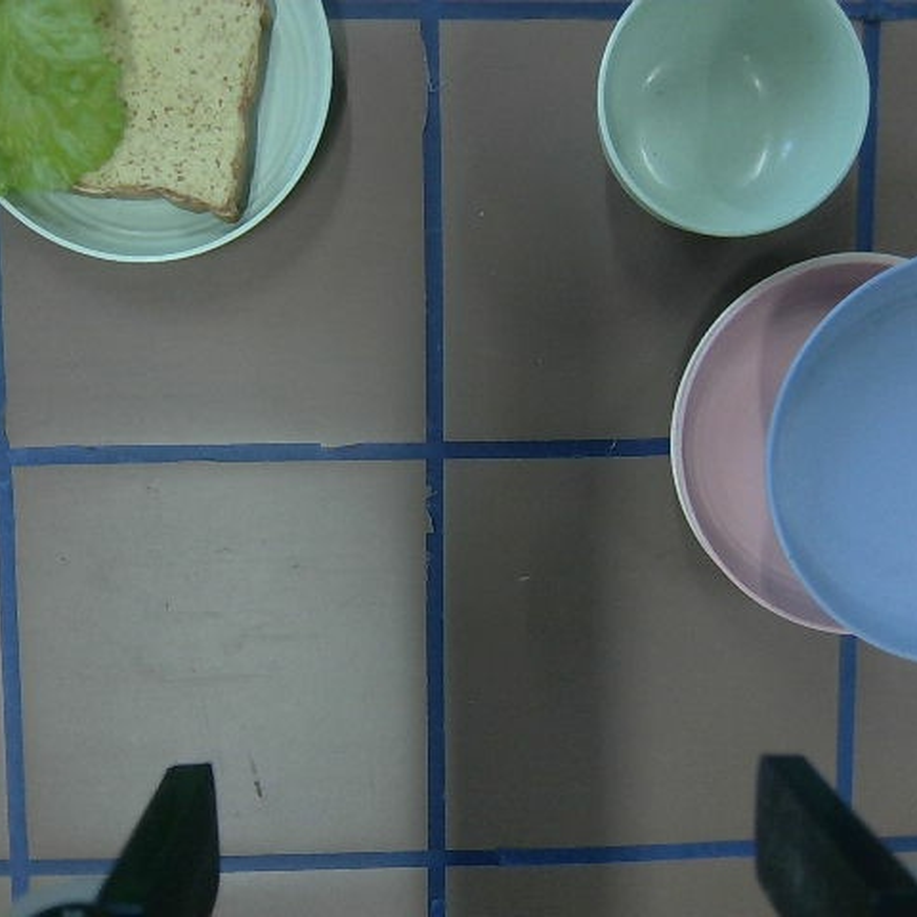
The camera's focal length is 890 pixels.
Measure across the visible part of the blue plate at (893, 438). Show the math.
True span: about 19.2 cm
Edge pixels: (893, 268), (893, 652)
Apparent span = 652 - 268 = 384 px
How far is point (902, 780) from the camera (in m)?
0.526
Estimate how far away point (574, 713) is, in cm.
51.6
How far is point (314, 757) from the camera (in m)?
0.513
